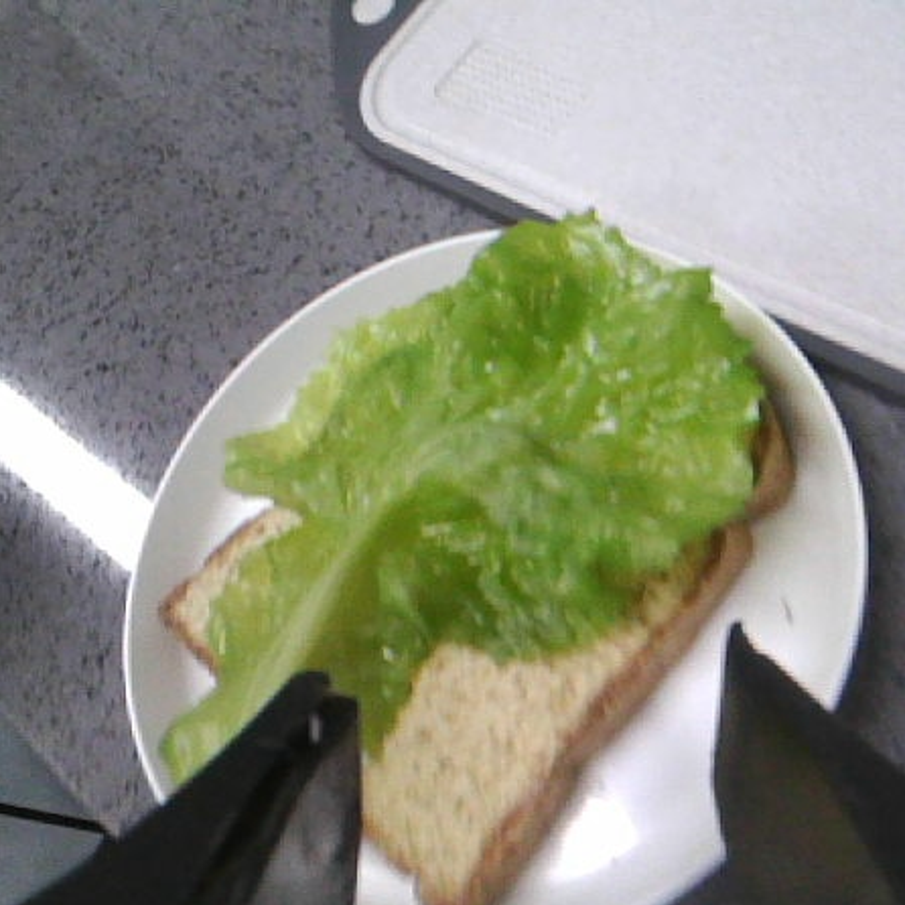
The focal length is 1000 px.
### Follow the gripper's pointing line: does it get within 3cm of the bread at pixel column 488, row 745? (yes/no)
No.

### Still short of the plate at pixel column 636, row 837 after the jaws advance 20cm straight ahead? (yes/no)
No.

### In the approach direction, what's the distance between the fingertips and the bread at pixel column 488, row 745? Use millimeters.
Roughly 82mm ahead of the tips.

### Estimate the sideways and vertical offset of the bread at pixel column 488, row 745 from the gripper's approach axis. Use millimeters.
The gripper should go 9mm left and 61mm down.

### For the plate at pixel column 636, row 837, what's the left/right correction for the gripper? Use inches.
For the plate at pixel column 636, row 837: 0.9in right.

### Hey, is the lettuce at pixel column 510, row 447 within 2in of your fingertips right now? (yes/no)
No.

